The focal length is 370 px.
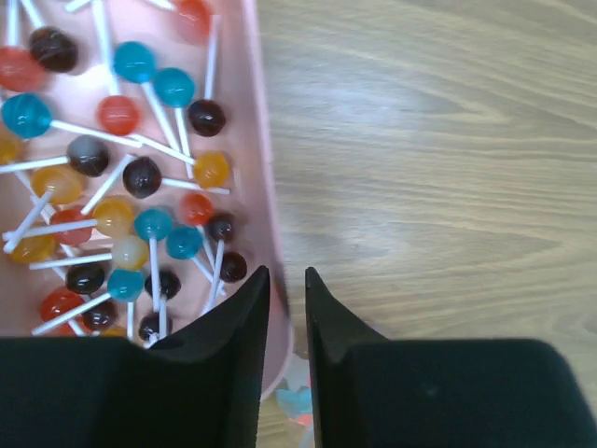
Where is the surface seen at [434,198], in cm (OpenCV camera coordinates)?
(7.4, -1.7, 20.1)

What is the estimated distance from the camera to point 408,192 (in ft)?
0.639

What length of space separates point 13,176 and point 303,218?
118mm

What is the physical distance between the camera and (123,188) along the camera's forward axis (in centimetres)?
14.3

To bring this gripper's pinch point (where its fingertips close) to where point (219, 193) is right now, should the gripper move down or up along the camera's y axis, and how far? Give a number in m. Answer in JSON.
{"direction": "up", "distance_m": 0.033}

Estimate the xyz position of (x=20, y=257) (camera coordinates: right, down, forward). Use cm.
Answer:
(-10.6, 1.1, 13.6)

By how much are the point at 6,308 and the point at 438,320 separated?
22.6 centimetres

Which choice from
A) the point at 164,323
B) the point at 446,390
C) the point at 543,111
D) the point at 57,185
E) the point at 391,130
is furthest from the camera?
the point at 543,111

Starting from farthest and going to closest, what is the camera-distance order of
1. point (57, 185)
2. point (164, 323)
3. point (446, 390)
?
point (164, 323) → point (57, 185) → point (446, 390)

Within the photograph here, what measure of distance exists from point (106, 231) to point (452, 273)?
191 millimetres

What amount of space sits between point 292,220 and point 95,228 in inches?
3.36

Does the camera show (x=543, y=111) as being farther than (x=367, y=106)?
Yes

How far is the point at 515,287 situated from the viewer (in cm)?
24.7

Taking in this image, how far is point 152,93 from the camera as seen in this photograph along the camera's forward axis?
133 millimetres

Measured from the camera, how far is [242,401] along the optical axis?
76 millimetres

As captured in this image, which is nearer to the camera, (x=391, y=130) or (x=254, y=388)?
(x=254, y=388)

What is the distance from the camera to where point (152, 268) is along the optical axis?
0.148m

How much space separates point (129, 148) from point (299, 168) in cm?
7.3

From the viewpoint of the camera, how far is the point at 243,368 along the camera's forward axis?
0.258ft

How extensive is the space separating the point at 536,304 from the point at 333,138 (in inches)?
7.95

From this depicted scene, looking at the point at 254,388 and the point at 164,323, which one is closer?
the point at 254,388

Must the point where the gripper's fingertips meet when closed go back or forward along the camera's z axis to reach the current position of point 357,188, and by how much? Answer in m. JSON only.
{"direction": "forward", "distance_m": 0.036}

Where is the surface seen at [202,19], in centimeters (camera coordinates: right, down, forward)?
(-3.6, -7.6, 13.2)

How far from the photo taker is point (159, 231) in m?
0.146

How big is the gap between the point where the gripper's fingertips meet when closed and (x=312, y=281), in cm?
2.8

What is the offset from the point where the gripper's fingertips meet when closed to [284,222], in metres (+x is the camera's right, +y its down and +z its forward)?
(-0.001, -0.022, 0.030)

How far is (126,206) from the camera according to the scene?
5.60 inches
